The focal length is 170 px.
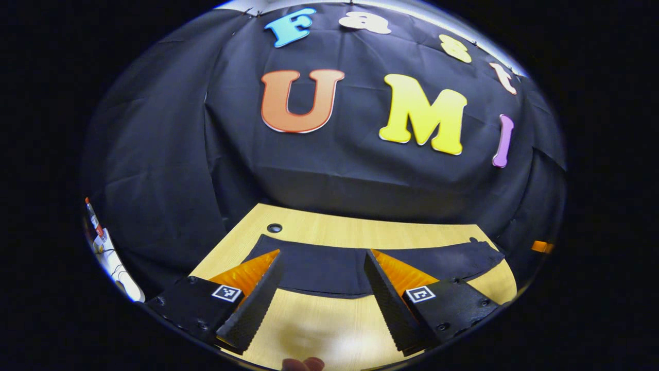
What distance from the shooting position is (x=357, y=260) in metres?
0.421

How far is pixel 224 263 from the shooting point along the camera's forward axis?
0.334m

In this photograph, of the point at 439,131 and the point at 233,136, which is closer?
the point at 439,131

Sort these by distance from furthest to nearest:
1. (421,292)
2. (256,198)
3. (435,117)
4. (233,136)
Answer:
(256,198), (233,136), (435,117), (421,292)

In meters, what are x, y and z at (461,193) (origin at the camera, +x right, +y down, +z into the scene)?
(0.577, 0.017, 0.544)

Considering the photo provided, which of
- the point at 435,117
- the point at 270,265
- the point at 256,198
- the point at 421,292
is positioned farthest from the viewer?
the point at 256,198

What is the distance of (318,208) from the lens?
66.4 centimetres

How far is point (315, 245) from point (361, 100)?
0.556 meters

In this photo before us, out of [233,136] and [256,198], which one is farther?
[256,198]

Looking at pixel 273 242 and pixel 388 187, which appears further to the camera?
pixel 388 187

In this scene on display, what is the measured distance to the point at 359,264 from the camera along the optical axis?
1.329 feet

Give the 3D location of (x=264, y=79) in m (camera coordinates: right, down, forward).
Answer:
(-0.243, -0.484, 0.461)

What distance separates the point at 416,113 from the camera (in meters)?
0.451

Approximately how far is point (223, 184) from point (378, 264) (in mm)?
747

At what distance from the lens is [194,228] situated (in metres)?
0.575

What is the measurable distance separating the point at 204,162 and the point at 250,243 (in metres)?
0.457

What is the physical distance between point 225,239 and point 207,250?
41.7cm

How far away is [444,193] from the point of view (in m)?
0.554

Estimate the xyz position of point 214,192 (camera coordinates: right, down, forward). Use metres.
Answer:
(-0.525, 0.012, 0.630)

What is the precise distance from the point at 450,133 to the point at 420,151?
0.515 ft

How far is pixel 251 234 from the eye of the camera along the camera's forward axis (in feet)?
1.577

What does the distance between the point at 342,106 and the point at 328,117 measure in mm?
64

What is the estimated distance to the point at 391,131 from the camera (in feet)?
1.627
